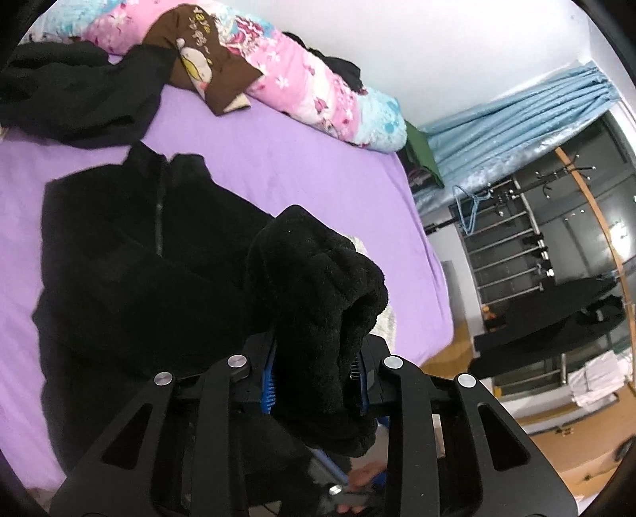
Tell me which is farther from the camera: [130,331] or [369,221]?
[369,221]

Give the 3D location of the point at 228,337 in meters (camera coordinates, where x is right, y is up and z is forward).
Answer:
(-0.142, -0.131, 0.371)

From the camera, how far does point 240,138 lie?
62.0 centimetres

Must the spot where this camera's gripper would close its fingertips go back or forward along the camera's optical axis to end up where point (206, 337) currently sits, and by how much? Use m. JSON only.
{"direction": "forward", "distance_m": 0.221}

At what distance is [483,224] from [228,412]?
6.238 feet

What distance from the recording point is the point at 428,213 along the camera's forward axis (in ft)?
5.199

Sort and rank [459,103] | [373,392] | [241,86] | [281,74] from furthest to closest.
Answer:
1. [459,103]
2. [281,74]
3. [241,86]
4. [373,392]

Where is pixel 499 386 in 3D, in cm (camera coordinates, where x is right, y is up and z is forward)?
(127.2, -87.3, 111.8)

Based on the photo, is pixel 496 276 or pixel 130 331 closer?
pixel 130 331

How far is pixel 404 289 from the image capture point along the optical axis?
35.86 inches

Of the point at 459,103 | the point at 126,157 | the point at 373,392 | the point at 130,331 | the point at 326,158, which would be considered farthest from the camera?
the point at 459,103

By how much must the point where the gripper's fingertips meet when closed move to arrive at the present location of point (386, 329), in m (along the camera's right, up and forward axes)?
(0.170, -0.132, 0.404)

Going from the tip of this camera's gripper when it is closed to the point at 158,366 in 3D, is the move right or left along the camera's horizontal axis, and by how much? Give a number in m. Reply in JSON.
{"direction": "left", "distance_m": 0.235}

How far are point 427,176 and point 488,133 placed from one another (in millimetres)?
613

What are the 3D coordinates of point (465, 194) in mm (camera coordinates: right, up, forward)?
(1013, 430, 1356)

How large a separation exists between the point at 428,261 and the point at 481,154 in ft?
3.034

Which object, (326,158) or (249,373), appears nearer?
(249,373)

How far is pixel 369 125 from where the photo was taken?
1.035 metres

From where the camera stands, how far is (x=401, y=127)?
1099mm

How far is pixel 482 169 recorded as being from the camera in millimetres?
1239

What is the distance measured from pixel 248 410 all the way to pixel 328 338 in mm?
36

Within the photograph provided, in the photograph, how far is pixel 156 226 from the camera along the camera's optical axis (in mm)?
374

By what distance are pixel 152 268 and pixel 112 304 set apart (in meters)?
0.096

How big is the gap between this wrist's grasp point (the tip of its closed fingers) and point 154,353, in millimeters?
304

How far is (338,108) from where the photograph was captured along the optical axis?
0.896 m

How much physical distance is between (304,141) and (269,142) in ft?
0.579

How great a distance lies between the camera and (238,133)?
24.47 inches
